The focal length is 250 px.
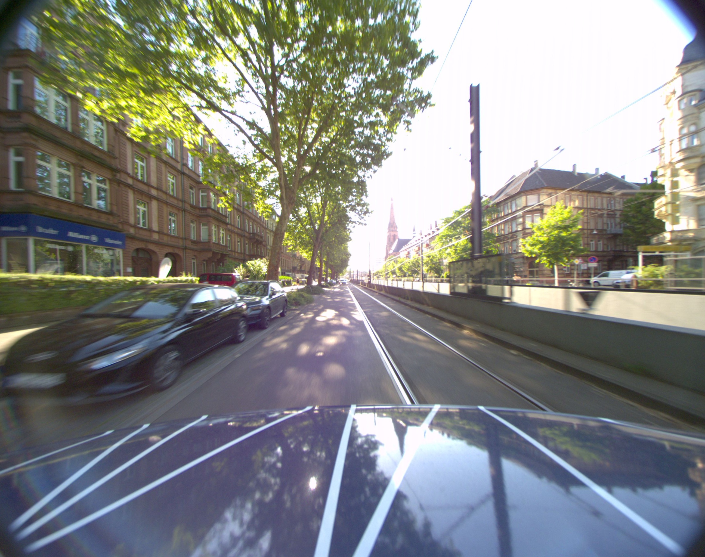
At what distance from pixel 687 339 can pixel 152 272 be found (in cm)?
3153

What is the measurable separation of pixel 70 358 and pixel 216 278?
2334 cm

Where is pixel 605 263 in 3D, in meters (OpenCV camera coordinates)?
(44.52, -3.16, 43.86)

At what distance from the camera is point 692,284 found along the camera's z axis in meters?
8.53

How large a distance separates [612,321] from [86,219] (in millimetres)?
27132

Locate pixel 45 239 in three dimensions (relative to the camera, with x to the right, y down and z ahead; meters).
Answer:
(-14.71, -1.97, 11.79)

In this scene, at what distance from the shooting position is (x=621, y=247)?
44943 millimetres

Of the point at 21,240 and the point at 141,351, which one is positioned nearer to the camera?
the point at 141,351

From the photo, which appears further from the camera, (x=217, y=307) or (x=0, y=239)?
(x=0, y=239)

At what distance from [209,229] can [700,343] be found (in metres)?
34.0

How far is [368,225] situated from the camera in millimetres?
30038

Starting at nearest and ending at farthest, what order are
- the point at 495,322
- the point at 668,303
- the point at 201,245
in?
the point at 495,322, the point at 668,303, the point at 201,245

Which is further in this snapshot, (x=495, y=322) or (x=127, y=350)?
(x=495, y=322)

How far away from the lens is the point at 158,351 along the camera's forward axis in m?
3.43

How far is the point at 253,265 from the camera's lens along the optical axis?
29502 millimetres

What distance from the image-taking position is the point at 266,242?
51355mm

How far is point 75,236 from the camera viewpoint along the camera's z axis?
13160mm

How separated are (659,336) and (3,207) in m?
28.2

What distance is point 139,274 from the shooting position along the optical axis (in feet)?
65.7

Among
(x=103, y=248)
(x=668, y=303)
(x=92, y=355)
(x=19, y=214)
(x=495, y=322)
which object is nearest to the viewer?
(x=92, y=355)

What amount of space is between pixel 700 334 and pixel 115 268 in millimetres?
29686

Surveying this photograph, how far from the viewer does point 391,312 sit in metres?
12.0

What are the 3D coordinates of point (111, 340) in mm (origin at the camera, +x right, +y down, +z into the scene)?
(-3192, 782, 3259)
